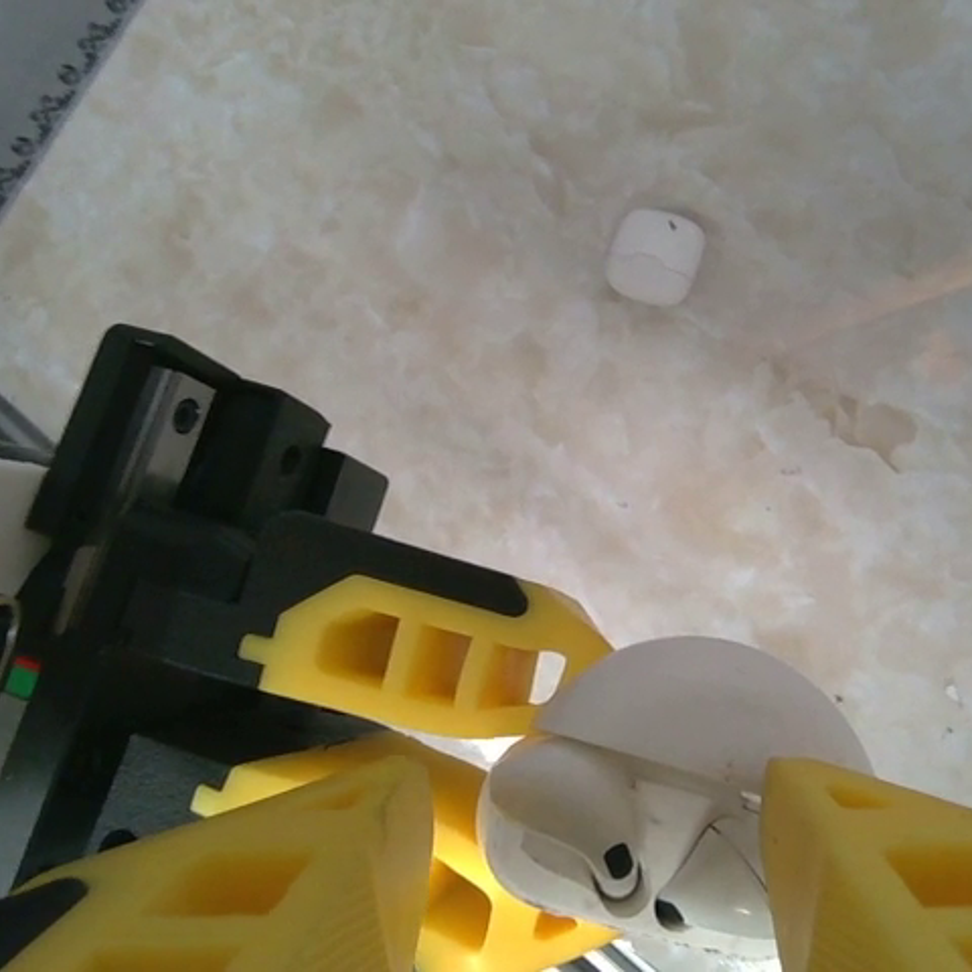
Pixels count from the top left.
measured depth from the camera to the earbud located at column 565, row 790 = 10.3 centimetres
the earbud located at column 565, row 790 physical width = 1.6 centimetres
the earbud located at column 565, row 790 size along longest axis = 2.3 centimetres
